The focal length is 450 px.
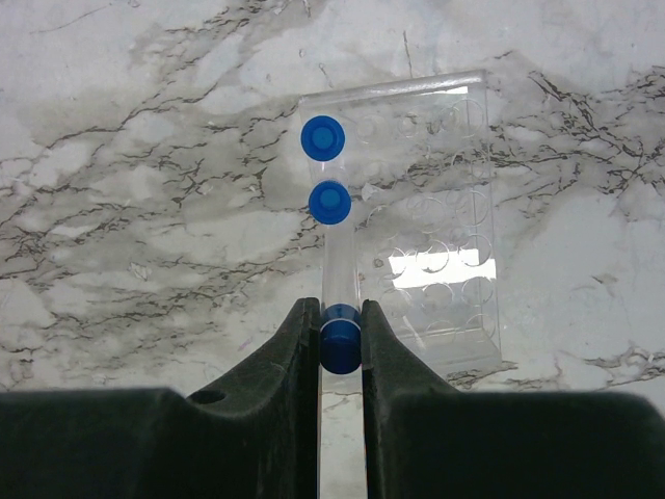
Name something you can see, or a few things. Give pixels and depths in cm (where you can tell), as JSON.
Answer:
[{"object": "clear rack", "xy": [435, 260]}, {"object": "blue-capped tube", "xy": [340, 347], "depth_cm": 12.1}]

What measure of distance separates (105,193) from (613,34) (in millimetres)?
251

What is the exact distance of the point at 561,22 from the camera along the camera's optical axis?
0.198 meters

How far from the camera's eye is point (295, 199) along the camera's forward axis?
0.729 feet

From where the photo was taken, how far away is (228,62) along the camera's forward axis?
20.5 cm

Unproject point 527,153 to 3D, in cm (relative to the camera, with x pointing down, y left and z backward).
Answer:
(-4.7, -9.5, -21.5)

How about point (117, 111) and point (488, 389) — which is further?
point (488, 389)

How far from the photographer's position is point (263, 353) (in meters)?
0.098

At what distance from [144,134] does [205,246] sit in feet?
0.194

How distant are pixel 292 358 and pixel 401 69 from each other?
15.8 cm

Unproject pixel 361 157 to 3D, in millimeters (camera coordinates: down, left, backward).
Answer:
(-44, -14, -216)

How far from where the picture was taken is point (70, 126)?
21.4cm

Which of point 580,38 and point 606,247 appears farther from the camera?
point 606,247

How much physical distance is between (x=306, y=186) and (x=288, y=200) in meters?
0.011

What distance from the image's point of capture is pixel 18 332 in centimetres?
24.4

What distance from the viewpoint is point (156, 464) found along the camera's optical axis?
36mm

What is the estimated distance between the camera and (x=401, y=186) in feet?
0.722
